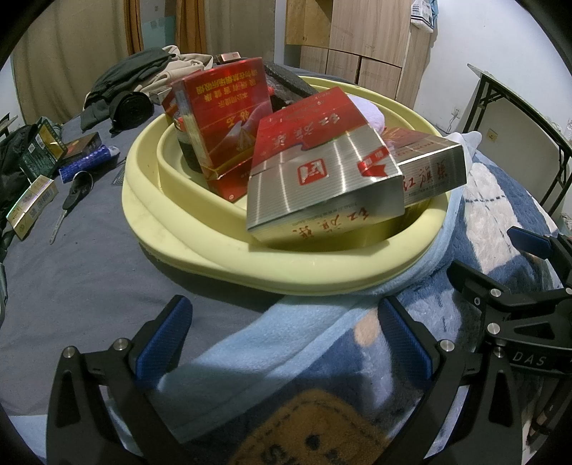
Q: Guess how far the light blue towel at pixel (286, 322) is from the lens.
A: 79 millimetres
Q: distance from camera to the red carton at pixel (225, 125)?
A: 108 millimetres
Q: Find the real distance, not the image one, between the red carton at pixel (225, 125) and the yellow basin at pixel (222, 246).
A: 70 millimetres
